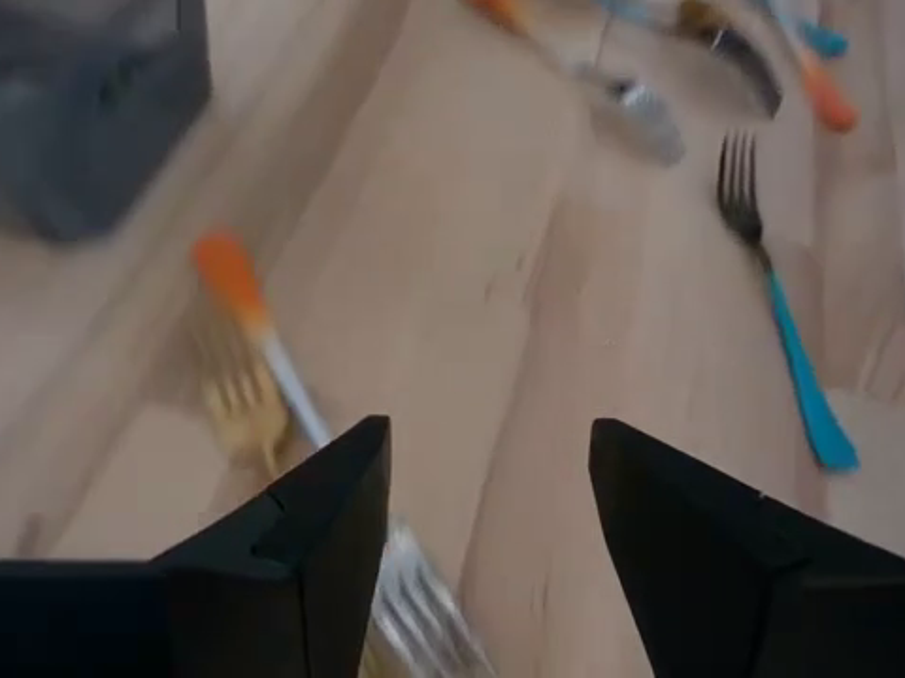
Q1. what's the forward distance to the fork located at (830, 443) from the fingertips along the approach axis
Measure in centimetres.
A1. 13.5

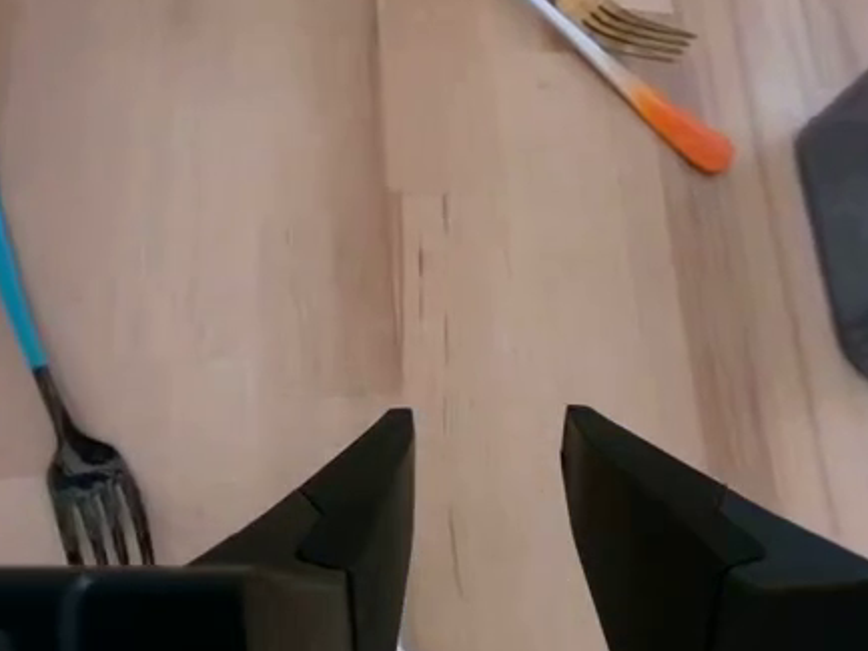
Q2. what's the forward distance to the golden-handled fork located at (628, 33) from the fingertips along the approach axis
Measure in centimetres.
A2. 20.6

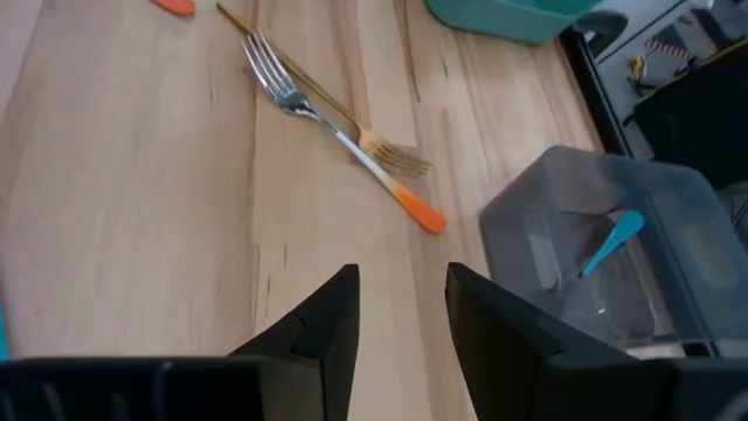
Q3. what's the forward distance to the teal bin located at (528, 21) from the fingertips along the approach axis
Measure in centimetres.
A3. 36.9

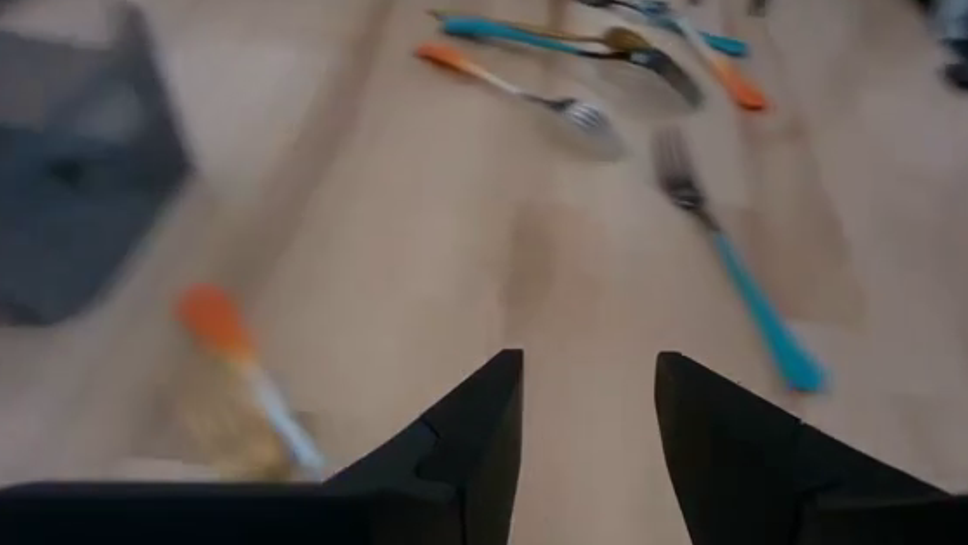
Q4. what's the forward distance to the fork located at (798, 368) from the fingertips along the approach axis
Measure in centimetres.
A4. 13.5

